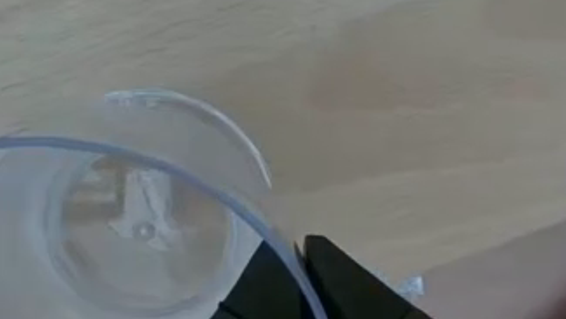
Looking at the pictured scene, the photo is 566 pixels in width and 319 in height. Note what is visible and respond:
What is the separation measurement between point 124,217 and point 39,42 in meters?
0.046

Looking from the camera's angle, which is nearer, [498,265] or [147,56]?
[147,56]

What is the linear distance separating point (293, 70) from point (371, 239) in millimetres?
48

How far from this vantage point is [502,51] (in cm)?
14.0

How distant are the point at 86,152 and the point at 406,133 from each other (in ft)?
0.258

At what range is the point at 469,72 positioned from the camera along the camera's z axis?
14.0 cm

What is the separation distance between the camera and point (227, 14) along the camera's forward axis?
13.1cm

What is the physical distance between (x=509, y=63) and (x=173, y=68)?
0.267 feet

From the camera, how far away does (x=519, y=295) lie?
206 mm

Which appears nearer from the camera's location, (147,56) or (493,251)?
(147,56)

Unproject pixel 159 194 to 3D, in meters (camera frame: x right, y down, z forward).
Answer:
(-0.031, 0.009, 0.139)

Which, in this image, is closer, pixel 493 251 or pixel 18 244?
pixel 18 244

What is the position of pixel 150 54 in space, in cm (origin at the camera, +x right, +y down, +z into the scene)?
(-3.1, -2.4, 13.1)

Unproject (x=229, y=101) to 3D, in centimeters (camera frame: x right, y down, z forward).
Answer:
(-1.3, -1.4, 13.5)

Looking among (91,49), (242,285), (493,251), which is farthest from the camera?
(493,251)

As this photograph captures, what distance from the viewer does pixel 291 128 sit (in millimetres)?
138

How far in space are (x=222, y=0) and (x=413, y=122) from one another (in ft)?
0.180

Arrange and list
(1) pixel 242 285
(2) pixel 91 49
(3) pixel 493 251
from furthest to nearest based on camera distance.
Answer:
(3) pixel 493 251 → (2) pixel 91 49 → (1) pixel 242 285

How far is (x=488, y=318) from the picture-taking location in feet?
0.677

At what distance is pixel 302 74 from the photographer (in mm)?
136

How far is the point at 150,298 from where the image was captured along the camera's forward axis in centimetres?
14.5

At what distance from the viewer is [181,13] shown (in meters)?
0.130
